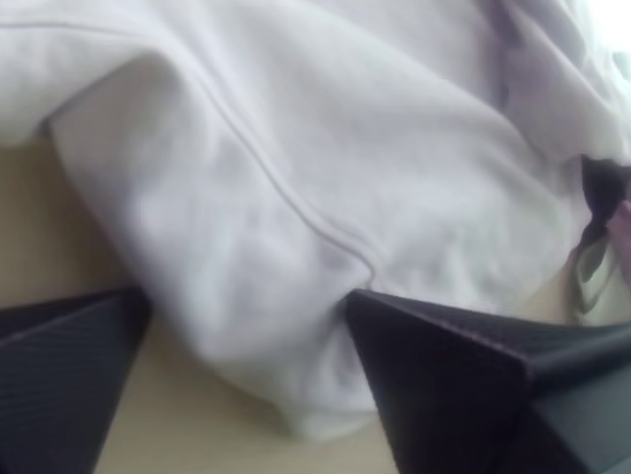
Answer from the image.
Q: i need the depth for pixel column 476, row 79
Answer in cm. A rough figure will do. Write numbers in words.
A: sixteen centimetres
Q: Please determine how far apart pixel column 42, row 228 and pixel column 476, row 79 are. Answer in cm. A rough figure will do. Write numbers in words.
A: eighteen centimetres
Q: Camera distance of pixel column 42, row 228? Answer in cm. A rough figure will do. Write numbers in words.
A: nine centimetres
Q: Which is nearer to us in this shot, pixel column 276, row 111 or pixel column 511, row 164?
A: pixel column 276, row 111
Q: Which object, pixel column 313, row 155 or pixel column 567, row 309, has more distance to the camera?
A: pixel column 567, row 309
